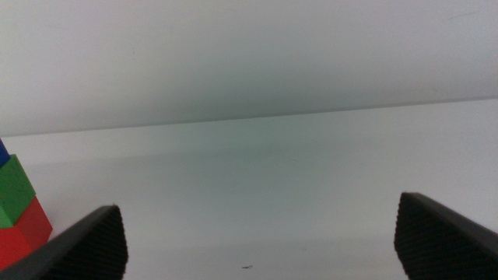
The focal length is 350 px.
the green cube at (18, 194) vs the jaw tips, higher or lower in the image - higher
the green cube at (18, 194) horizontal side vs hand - left
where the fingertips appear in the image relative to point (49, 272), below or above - above
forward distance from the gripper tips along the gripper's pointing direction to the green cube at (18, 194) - 205 mm
